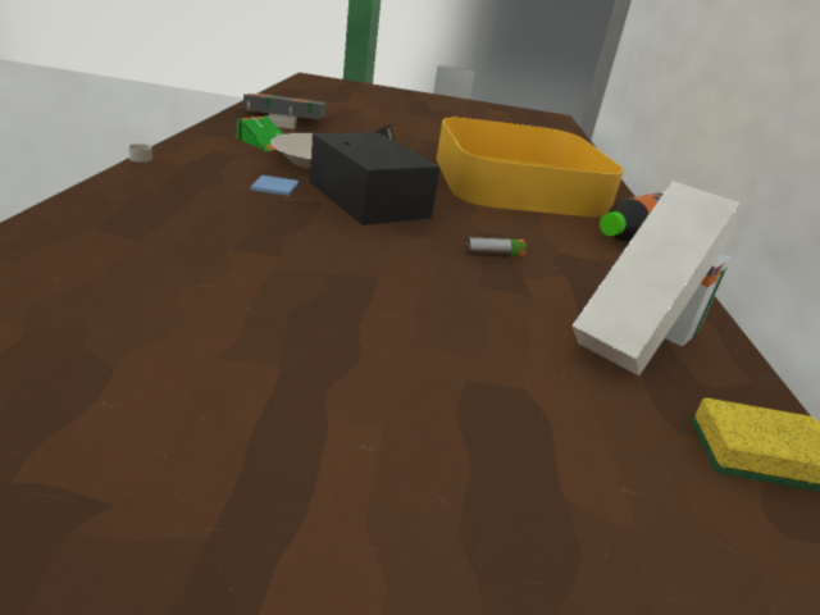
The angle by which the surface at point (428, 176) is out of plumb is 0 deg.
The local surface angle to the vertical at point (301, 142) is 55 deg.
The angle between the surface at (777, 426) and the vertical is 90 deg.
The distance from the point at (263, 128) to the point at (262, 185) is 23.9 cm.
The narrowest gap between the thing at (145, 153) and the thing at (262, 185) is 15.9 cm.
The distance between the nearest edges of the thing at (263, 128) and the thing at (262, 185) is 13.9 cm.
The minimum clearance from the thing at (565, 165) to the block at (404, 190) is 9.1 cm.
